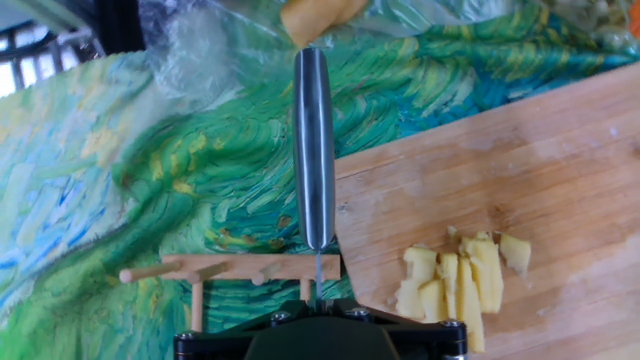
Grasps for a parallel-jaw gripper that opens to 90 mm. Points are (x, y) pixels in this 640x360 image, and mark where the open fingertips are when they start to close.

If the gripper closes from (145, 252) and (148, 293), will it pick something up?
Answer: Yes

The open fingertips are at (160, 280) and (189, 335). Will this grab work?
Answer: No

